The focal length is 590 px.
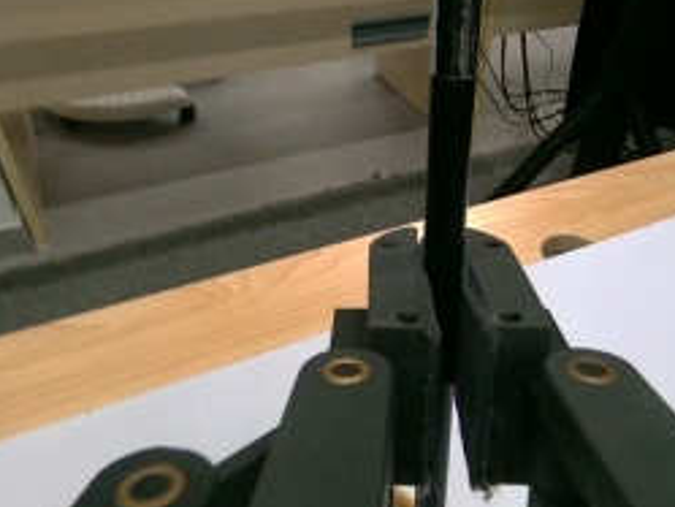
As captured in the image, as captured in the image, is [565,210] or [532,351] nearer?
[532,351]

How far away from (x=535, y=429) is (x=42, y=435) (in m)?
0.293

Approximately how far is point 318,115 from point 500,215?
1.457m

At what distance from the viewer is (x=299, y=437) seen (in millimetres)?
61

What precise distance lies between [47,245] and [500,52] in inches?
49.75

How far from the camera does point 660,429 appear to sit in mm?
59

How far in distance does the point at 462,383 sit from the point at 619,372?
2.9cm

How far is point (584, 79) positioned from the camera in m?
1.409

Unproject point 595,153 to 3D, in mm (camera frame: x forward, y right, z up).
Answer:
(1473, 665, 259)

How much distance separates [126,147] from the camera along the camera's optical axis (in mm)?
1702

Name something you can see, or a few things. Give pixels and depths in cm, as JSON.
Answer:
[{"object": "pen", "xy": [448, 123], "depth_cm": 8.3}]

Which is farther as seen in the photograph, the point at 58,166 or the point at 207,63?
the point at 58,166

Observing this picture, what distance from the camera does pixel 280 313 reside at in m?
0.393

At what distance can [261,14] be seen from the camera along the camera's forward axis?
1289 mm

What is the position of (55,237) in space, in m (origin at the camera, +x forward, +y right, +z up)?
(1.401, -0.649, 0.038)

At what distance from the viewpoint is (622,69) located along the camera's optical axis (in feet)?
4.247

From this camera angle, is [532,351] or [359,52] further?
[359,52]

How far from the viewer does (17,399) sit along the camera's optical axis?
343 mm
